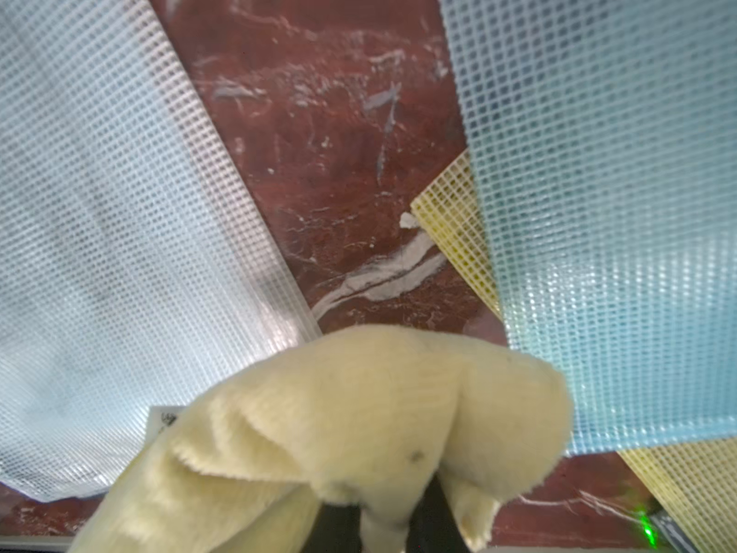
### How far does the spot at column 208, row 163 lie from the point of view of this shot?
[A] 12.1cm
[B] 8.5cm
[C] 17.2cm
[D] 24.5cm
A

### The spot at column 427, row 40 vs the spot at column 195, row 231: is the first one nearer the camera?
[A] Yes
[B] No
A

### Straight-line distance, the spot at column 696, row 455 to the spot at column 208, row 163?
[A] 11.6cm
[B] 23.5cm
B

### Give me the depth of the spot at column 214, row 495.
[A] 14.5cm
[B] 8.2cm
B

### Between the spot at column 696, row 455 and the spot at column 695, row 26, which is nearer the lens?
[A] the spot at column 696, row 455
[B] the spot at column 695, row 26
B

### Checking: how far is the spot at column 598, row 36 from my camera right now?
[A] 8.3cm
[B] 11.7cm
A

